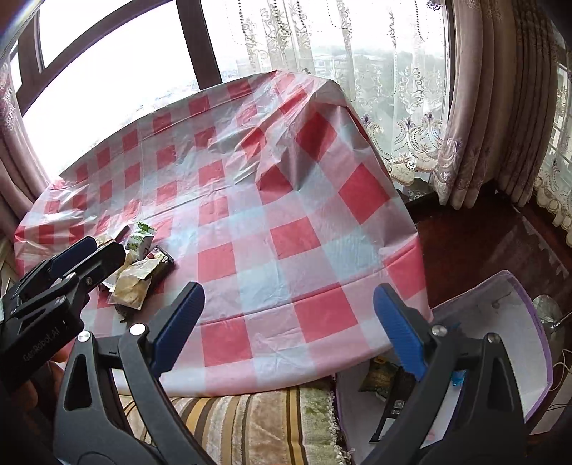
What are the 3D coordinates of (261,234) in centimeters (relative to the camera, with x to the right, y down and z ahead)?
(-4.0, 1.6, 30.9)

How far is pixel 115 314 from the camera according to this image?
0.790ft

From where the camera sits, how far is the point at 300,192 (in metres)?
0.34

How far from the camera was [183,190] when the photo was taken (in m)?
0.42

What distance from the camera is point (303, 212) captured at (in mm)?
319

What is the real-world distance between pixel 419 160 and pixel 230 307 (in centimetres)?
114.8

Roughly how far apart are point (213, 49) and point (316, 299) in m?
0.78

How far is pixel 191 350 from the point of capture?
20.2 centimetres

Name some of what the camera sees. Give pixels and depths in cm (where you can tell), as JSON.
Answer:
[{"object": "striped cushion", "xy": [250, 419]}, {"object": "green packet", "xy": [377, 376], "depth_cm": 24.8}, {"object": "black packet", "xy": [393, 404]}]

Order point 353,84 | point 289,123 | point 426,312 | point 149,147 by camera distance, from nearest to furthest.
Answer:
point 426,312 < point 289,123 < point 149,147 < point 353,84

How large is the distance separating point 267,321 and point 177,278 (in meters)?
0.15

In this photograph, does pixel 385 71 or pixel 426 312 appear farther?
pixel 385 71

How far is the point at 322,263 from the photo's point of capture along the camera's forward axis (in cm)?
26.0

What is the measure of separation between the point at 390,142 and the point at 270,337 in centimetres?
96.6

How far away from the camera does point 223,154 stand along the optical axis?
1.463ft

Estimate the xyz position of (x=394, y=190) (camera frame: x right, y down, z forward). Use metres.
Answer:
(0.127, -0.039, 0.244)

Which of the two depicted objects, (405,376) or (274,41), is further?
(274,41)

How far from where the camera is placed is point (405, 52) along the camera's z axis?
22.15 inches
